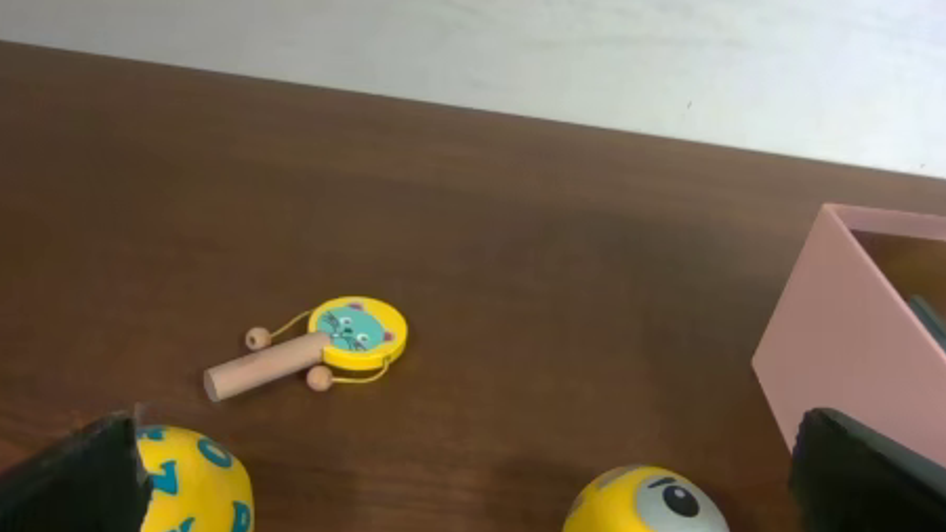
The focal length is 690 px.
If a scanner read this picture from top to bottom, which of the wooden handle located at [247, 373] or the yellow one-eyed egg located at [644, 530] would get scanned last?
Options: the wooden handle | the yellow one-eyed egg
the yellow one-eyed egg
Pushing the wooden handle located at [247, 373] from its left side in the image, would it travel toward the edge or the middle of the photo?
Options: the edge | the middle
the middle
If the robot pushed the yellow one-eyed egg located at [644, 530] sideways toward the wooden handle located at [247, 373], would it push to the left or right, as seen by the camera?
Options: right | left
left
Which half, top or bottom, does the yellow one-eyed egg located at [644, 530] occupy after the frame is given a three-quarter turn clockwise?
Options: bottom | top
top
